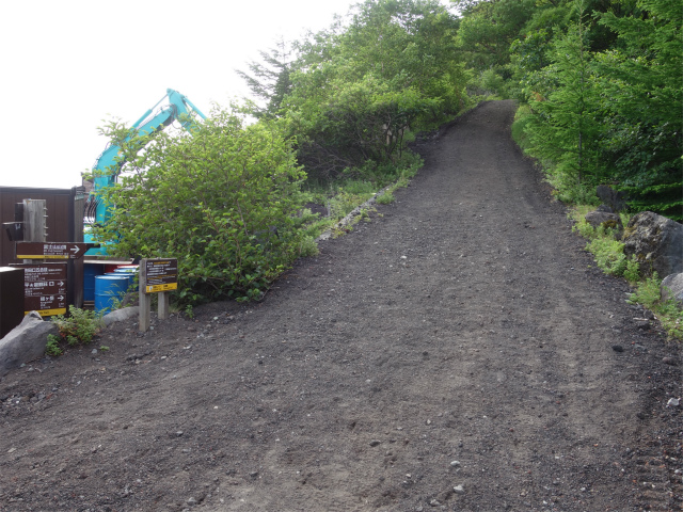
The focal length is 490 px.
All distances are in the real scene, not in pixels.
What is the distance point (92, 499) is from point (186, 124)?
637 cm

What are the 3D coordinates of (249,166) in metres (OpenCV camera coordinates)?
(-1.29, -1.24, 6.89)

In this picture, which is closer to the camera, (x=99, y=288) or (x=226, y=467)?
(x=226, y=467)

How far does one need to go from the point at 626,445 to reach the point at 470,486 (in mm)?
1320

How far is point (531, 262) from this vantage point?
7891 millimetres

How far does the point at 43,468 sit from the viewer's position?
3551mm

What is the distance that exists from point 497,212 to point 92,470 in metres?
9.48

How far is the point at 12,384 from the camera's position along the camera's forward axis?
4965mm

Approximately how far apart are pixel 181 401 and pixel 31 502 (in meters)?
1.35

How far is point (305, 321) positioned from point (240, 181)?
2.36 metres

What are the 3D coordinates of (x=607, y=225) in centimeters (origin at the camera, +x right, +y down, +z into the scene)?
(479, -55, 889)

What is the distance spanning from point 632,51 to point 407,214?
5.75m

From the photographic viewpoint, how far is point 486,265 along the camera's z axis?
25.8 feet

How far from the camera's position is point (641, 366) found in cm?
472

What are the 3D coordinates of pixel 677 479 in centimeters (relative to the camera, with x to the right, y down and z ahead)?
(222, 148, 328)

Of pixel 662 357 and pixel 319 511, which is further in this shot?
pixel 662 357

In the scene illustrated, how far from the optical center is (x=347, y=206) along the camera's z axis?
40.4 ft

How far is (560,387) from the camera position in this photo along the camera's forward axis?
4438mm

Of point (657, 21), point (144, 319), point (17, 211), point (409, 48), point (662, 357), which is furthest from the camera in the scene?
point (409, 48)

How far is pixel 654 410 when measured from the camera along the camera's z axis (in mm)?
4062

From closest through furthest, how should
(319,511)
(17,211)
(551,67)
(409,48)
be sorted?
1. (319,511)
2. (17,211)
3. (551,67)
4. (409,48)

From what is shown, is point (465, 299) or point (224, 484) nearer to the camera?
point (224, 484)

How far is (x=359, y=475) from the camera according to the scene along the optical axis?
11.1 feet
